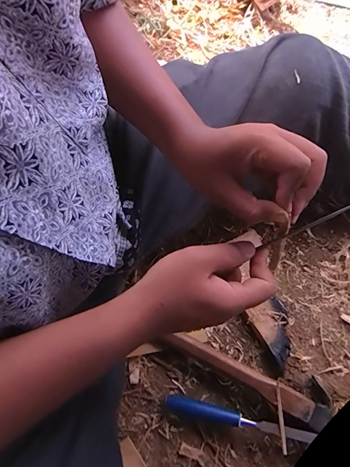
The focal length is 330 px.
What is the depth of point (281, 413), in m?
0.458
